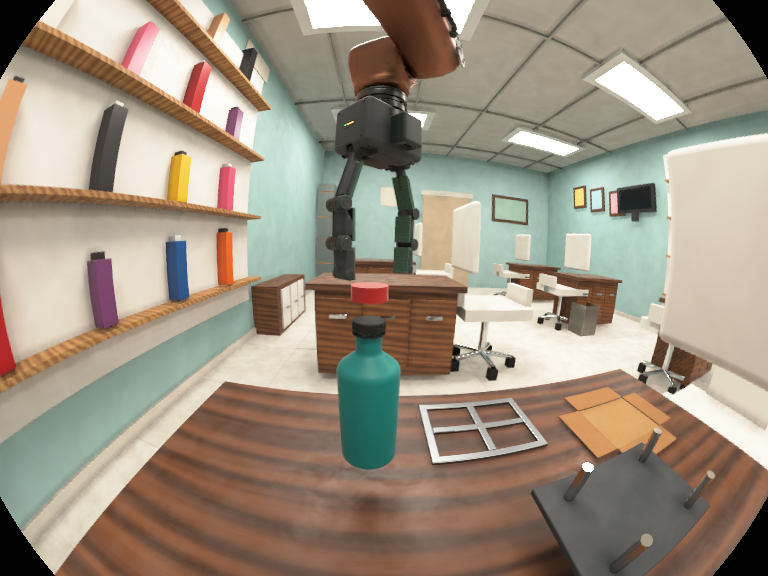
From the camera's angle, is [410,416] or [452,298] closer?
[410,416]

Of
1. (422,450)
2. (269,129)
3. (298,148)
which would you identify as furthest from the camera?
(298,148)

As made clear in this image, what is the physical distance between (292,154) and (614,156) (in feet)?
19.85

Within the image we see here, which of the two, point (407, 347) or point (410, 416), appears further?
point (407, 347)

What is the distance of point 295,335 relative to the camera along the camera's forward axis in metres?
2.77

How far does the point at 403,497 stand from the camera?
0.762ft

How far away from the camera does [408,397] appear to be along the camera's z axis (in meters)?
0.45

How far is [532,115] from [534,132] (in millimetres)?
562

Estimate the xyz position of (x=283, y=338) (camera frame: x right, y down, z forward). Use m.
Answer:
(-1.079, 0.542, 2.653)

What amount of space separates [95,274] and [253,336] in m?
2.09

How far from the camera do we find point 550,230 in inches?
237.53

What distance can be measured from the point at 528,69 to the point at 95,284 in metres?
4.21

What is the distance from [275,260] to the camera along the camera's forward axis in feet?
10.91

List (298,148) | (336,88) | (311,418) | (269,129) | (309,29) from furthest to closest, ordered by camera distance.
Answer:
(298,148) > (336,88) > (269,129) > (309,29) > (311,418)

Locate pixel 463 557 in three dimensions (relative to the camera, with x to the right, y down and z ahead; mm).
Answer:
(75, 254, 146)

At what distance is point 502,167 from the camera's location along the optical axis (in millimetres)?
5873

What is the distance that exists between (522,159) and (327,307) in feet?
19.59

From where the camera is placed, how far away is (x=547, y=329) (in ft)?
10.02

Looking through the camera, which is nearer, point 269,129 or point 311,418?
point 311,418

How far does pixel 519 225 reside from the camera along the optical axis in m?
6.14

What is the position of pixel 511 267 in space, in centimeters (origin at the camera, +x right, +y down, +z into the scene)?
(263.0, -42.3, 499.1)

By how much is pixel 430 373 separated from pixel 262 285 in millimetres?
1974

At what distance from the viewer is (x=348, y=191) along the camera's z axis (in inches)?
9.72
